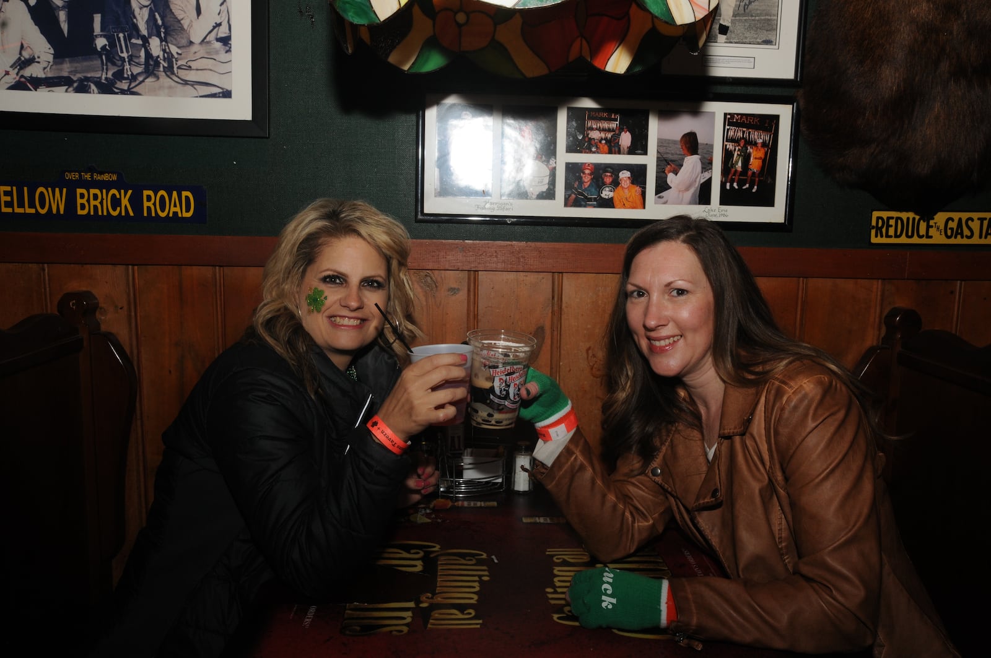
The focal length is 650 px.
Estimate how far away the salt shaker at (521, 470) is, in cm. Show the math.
Endpoints: (522, 440), (522, 493)
Actual size ≈ 16.4 cm
Size in the image = 493 − 440 = 53 px
Distance from the camera = focal length × actual size ÷ size in the image = 650 × 16.4 ÷ 53 = 201.1 cm
